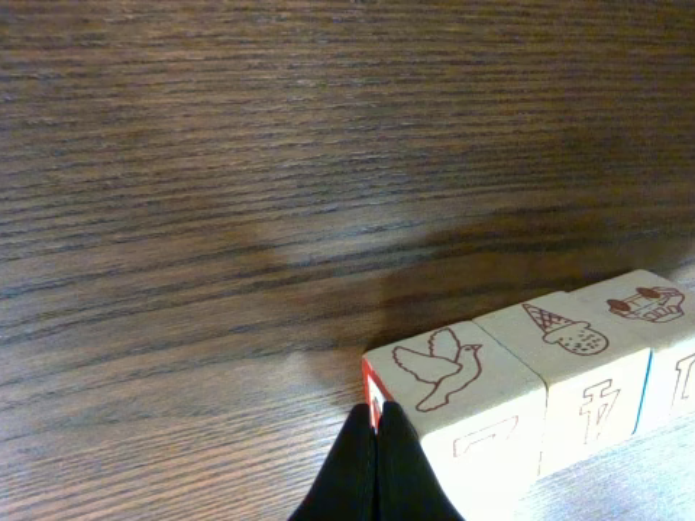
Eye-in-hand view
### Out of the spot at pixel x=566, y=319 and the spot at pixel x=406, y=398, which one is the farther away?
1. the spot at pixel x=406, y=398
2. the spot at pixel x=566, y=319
2.

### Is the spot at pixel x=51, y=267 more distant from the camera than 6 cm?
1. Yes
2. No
1.

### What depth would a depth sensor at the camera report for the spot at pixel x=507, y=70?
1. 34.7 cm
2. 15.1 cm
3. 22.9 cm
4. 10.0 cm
4.

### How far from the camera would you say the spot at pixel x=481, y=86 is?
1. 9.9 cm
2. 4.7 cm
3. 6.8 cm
1.

